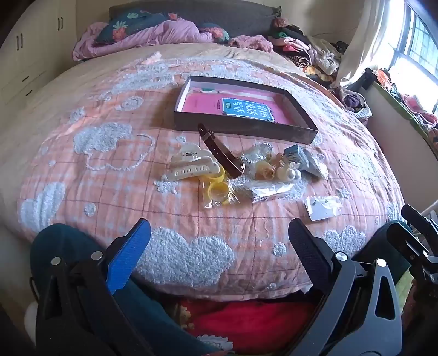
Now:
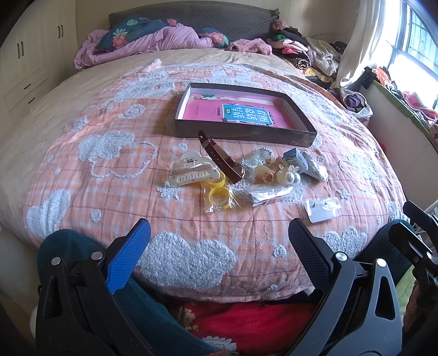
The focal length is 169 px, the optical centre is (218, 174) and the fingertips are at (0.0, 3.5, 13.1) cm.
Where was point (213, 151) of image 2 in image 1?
[213, 145]
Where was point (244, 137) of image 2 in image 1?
[245, 132]
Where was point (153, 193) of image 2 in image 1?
[149, 187]
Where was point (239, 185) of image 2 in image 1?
[238, 180]
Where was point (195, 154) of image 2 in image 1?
[194, 147]
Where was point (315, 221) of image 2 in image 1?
[315, 220]
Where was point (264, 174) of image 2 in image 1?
[264, 170]
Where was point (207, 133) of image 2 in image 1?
[207, 126]
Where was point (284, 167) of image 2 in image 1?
[284, 163]
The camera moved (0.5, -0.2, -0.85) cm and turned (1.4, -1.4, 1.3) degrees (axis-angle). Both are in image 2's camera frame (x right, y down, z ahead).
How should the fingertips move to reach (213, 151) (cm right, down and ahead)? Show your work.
Same point in image 1: (213, 145)
Lens distortion: small
Corrected for the turn = (213, 145) rotated by (-1.4, 1.4, -1.3) degrees = (217, 149)
Parallax in x = 217 - 213 = 4 px, too small to triangulate
Depth ≈ 25.2 cm
Right of the camera = (x - centre x) × depth / focal length = (213 - 218) × 25.2 / 169 = -0.7 cm
Down from the camera = (y - centre y) × depth / focal length = (151 - 174) × 25.2 / 169 = -3.4 cm
From the fingertips = (right, down, depth) - fingertips = (-0.7, -3.4, 25.2) - (0.0, 3.5, 13.1) = (-0.7, -6.9, 12.1) cm
Would closing now pinch that exact spot? no
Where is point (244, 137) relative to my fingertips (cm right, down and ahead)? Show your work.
Same point in image 1: (245, 132)
Lens distortion: small
Corrected for the turn = (245, 132) rotated by (-1.4, 1.4, -1.3) degrees = (248, 136)
Parallax in x = 248 - 244 = 4 px, too small to triangulate
Depth ≈ 32.7 cm
Right of the camera ≈ 5.2 cm
Down from the camera ≈ -7.3 cm
From the fingertips = (right, down, depth) - fingertips = (5.2, -7.3, 32.7) - (0.0, 3.5, 13.1) = (5.2, -10.8, 19.6) cm
Would closing now pinch that exact spot? no
